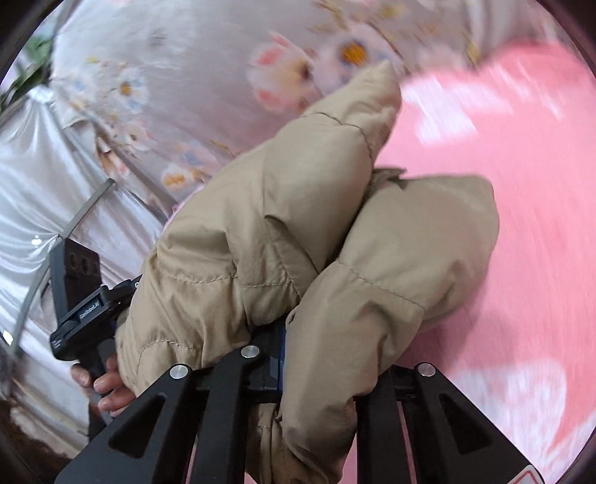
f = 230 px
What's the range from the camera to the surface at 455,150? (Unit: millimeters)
Approx. 254 mm.
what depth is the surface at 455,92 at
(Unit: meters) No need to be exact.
Approx. 0.31 m.
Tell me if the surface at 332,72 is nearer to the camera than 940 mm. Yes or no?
Yes.
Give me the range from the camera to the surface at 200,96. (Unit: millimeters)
Approx. 465 mm.
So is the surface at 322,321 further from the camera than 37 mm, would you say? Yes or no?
Yes.
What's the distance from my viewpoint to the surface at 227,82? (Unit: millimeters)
Approx. 427 mm.
